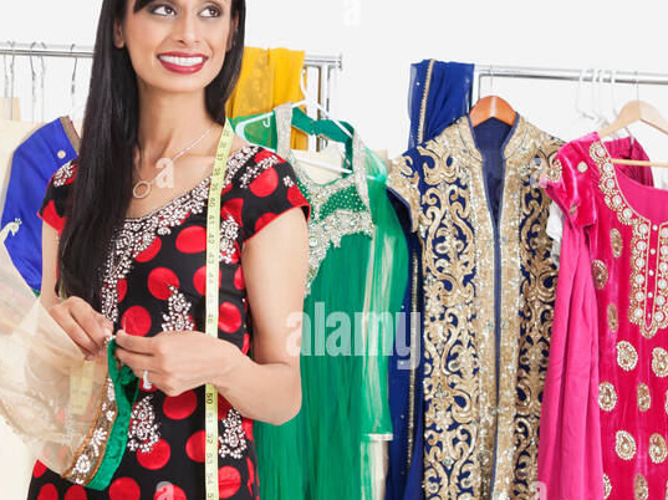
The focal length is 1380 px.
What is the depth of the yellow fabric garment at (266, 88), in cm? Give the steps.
Endpoints: (229, 99), (304, 99)
Real size ~ 15.5 cm
Size in pixels = 304 - 229 = 75 px
Depth = focal length * real size / size in pixels = 1380 * 15.5 / 75 = 285.2 cm
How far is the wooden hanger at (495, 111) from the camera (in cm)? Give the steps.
Endpoints: (468, 114), (516, 112)
Real size ~ 10.2 cm
Size in pixels = sqrt((516 - 468)**2 + (114 - 112)**2) = 48 px
Depth = focal length * real size / size in pixels = 1380 * 10.2 / 48 = 293.2 cm
